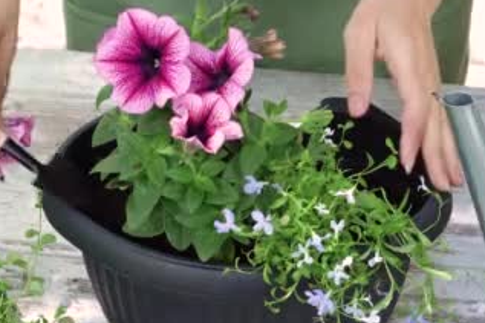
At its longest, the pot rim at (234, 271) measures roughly 26.4 cm.
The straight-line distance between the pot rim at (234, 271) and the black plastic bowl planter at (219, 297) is 2.2 cm.
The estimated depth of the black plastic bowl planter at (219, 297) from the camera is 114.3 cm.
